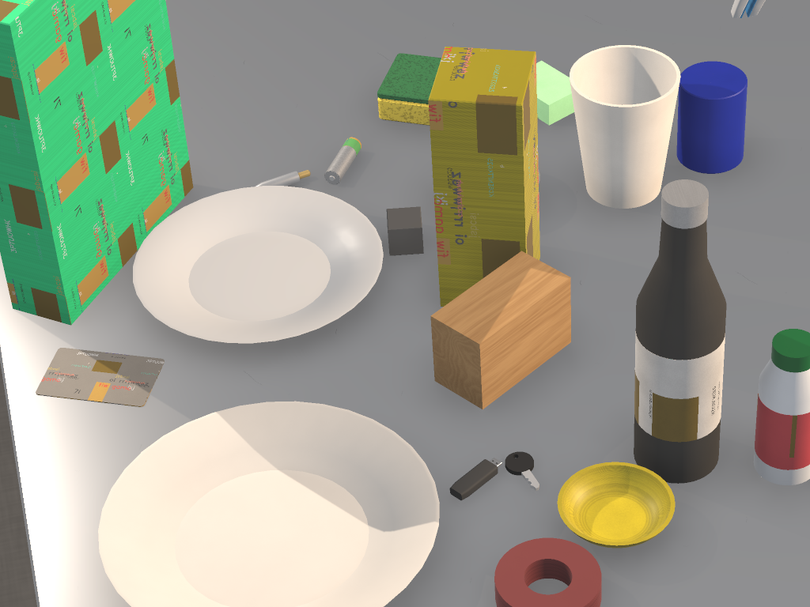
> What distance separates the card at (100, 377) from the camera? [metres] Answer in JSON.
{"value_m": 1.62}
> Give the depth of the battery at (342, 160) relative to the camera. [metres] Answer in JSON.
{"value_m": 1.80}
> Which is nearer to the camera, would you say: the cup at (624, 132) or the spot at pixel (23, 547)? Answer in JSON.
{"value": "cup at (624, 132)"}
> How far into the scene is the key at (522, 467), counting from the camera? [metres] Answer in JSON.
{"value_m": 1.52}
> From where the camera is, is the spot at pixel (689, 229) the more distant one compared to the spot at pixel (169, 162)? Answer in JSON.
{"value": false}
